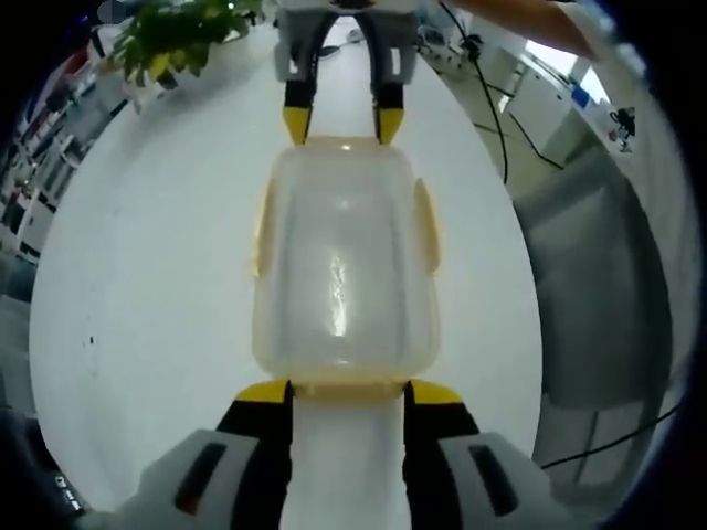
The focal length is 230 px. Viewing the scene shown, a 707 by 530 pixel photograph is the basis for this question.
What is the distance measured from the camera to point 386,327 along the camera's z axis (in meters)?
0.17

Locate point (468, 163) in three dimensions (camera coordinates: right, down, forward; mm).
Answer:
(169, -156, 272)

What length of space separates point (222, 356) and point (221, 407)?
0.05 m

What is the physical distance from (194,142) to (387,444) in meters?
0.48

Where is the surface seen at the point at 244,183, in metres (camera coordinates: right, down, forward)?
(-0.125, -0.107, 0.243)

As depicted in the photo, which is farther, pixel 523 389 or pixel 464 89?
pixel 464 89

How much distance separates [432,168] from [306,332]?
244mm

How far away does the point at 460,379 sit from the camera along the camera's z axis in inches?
7.19

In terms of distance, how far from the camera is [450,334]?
197 mm

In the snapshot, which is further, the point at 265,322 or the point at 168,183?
the point at 168,183

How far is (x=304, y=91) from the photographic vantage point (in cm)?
13.2

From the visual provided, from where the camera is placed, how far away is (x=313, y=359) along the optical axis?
0.531ft

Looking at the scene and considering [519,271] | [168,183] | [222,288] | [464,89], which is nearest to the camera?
[222,288]

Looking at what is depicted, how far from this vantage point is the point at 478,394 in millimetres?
177

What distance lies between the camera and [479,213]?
24.3 centimetres

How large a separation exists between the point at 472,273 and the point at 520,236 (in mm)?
106

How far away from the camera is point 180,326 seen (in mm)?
186

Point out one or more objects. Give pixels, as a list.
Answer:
- white round worktop (133, 331)
